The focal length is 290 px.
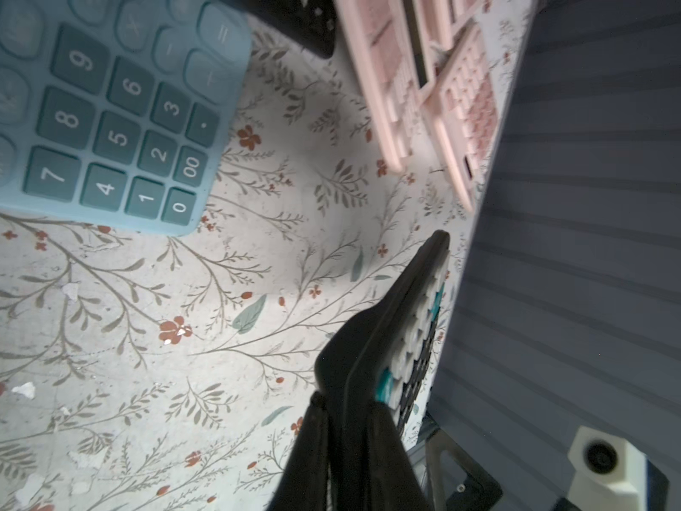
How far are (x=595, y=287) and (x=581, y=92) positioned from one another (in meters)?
0.248

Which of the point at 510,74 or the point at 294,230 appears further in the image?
the point at 510,74

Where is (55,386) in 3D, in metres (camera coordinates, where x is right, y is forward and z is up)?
(-0.150, 0.152, -0.065)

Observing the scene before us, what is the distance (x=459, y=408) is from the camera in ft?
1.647

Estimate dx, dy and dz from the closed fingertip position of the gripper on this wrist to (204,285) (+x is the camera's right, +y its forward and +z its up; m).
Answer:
(-0.091, 0.095, 0.031)

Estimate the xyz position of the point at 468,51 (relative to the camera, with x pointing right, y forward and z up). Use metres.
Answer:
(0.125, 0.278, 0.186)

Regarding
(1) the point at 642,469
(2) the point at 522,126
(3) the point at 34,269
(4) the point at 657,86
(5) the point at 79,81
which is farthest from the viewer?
(2) the point at 522,126

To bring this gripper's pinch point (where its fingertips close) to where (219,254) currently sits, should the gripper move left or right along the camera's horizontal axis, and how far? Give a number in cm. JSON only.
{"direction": "left", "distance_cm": 8.1}

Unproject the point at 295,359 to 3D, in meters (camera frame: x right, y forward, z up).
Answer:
(-0.040, 0.256, -0.087)

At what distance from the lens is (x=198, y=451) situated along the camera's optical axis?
21.7cm

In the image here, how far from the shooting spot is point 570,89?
0.397 m

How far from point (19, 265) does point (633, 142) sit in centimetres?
56.9

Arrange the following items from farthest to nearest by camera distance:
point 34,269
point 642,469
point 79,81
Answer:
point 642,469 → point 34,269 → point 79,81

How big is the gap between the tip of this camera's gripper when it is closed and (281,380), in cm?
17.2

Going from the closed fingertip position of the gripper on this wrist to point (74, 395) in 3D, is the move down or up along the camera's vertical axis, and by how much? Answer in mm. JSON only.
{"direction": "down", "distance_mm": 21}

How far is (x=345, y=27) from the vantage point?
0.448 feet

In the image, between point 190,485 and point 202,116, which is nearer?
point 202,116

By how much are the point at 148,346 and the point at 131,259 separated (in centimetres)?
5.2

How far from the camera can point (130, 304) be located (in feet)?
0.543

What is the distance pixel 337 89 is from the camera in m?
0.216

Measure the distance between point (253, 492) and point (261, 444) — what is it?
4.8cm

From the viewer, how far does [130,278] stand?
16.3 cm

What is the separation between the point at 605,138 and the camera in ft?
1.208

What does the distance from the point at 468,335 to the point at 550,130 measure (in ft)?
1.056

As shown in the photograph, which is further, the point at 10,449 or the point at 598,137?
the point at 598,137

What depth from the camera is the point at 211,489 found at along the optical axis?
232 millimetres

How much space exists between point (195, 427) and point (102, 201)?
0.162 metres
